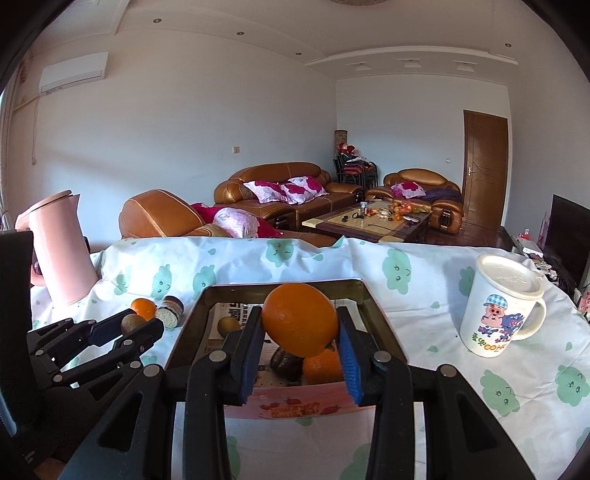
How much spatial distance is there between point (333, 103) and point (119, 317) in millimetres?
5076

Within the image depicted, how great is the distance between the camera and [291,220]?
234.5cm

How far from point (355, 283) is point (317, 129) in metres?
4.255

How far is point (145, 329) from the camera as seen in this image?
0.135 meters

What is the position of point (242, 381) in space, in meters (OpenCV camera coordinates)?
(-0.019, 0.044, 0.068)

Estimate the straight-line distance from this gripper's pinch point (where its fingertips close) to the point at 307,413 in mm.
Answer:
95

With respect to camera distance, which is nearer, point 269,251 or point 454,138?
point 269,251

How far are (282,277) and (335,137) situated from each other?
4729mm

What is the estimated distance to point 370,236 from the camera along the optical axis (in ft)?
4.741

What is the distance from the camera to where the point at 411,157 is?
11.654ft

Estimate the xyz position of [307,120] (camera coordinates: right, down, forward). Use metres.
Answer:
(0.179, -2.376, 3.540)

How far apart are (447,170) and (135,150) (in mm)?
4653

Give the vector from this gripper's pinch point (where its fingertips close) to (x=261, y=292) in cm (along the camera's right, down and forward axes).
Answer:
(-4.7, 1.1, 15.0)

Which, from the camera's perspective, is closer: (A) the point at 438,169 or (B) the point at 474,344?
(B) the point at 474,344

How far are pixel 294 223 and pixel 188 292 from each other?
2089 mm

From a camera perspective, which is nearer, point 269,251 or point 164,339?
point 164,339

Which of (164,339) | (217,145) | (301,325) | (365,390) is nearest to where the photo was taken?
(365,390)

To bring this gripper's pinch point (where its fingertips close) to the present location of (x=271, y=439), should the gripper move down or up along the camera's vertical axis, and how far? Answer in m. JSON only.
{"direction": "down", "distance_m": 0.111}

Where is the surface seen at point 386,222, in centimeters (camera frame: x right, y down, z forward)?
(71.6, -25.4, 171.7)

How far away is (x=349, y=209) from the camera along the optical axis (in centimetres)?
213.5

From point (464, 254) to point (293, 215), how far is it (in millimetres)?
2126

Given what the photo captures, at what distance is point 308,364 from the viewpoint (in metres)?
0.170

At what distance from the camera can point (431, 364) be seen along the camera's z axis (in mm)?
188

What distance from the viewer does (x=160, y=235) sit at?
41.26 inches

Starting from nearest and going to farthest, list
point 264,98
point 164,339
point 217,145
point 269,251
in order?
point 164,339 → point 269,251 → point 217,145 → point 264,98

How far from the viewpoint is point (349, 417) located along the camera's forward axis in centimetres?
15.2

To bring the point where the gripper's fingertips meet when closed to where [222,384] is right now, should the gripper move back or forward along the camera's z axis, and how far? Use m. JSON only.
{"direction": "back", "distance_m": 0.064}
